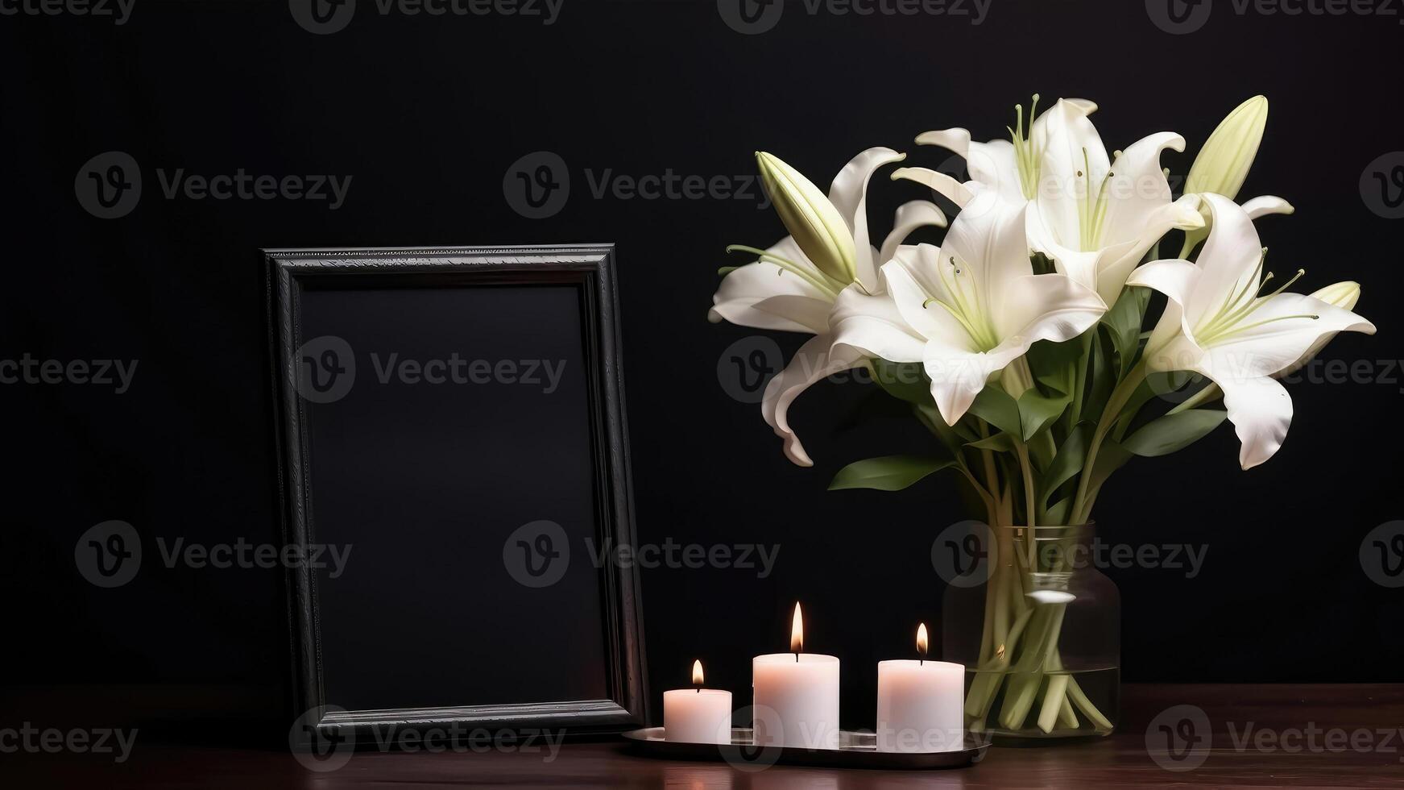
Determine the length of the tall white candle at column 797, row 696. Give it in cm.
8.2 cm, roughly.
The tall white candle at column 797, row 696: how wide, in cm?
Just about 4.8 cm.
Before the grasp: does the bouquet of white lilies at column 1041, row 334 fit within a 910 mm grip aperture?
yep
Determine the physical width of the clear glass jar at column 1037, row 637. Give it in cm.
roughly 10.5 cm
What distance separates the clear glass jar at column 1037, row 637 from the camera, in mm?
1169 mm, roughly.
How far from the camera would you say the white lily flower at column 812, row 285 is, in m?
I'd estimate 1.206 m.
